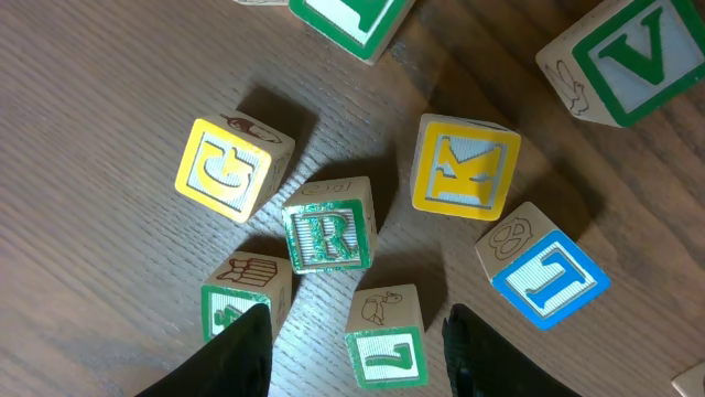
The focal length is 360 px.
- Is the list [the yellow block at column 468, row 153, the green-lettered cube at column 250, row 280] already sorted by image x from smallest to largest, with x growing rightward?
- No.
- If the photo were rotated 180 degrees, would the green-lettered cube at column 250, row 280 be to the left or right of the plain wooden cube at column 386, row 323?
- Right.
